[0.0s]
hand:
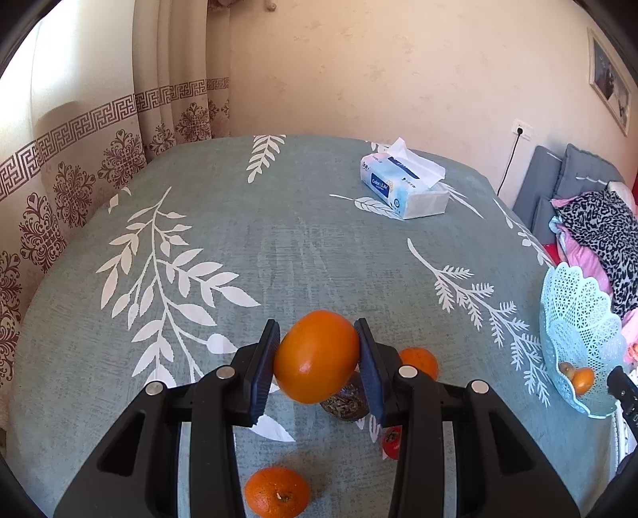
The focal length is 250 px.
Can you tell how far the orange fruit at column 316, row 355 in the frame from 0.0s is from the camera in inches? approximately 3.6 inches
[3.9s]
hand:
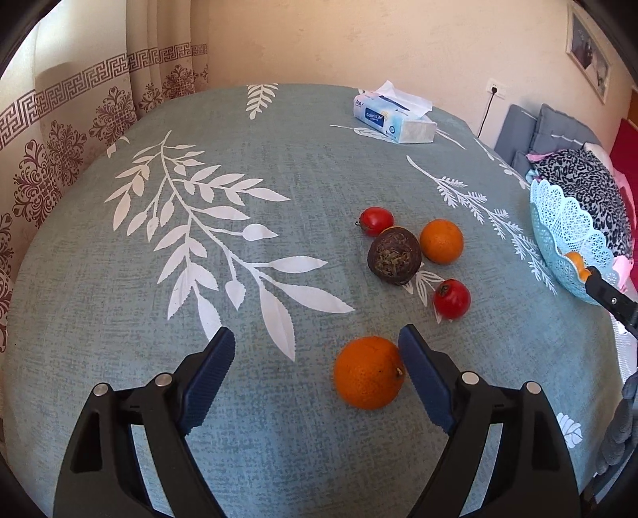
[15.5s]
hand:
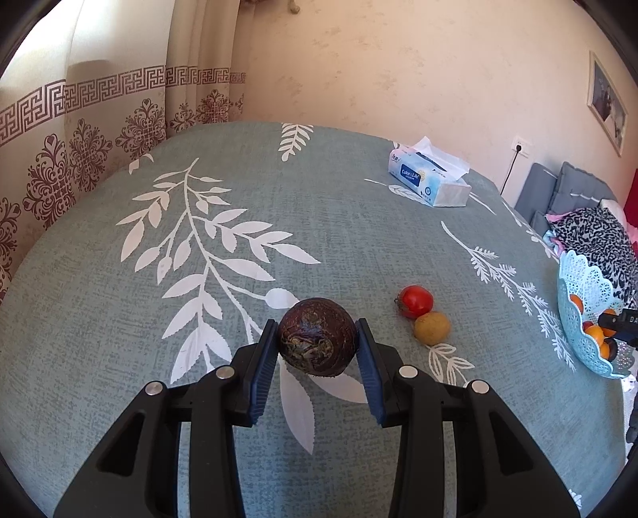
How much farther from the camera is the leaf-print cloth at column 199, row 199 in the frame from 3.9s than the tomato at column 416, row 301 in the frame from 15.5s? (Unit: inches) 1.8 inches
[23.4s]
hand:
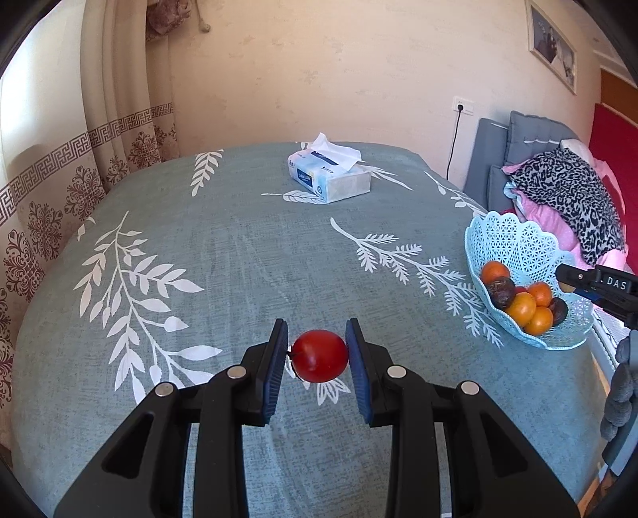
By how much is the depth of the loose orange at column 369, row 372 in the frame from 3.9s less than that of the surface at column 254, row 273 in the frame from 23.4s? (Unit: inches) 6.3 inches
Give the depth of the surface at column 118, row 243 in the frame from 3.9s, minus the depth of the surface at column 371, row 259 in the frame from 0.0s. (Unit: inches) -3.8 inches
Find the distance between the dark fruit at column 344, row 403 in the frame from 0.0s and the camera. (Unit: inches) approximately 5.4 inches
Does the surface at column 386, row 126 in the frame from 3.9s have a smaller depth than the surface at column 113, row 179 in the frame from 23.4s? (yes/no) yes
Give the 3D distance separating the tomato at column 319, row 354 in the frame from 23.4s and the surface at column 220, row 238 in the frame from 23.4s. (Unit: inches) approximately 9.7 inches
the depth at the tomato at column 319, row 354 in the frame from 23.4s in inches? approximately 4.2 inches
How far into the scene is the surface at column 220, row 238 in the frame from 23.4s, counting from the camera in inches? approximately 12.0 inches
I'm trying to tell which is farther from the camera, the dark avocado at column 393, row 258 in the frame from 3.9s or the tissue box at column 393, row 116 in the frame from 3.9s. the tissue box
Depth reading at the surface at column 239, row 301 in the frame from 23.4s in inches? approximately 9.3 inches
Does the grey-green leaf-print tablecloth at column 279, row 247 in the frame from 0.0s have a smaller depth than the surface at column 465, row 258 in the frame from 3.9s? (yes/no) no
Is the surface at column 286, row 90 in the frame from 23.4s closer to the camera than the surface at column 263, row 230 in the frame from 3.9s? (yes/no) no
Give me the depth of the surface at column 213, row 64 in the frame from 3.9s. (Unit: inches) approximately 28.5 inches
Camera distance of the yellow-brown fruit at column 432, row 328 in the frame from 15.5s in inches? approximately 6.0 inches
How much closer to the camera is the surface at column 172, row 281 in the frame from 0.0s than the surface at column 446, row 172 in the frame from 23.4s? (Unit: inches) 43.7 inches
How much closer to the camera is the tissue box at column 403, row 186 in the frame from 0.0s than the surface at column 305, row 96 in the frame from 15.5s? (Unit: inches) 22.9 inches
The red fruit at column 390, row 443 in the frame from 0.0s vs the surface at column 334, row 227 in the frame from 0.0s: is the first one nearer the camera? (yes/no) yes
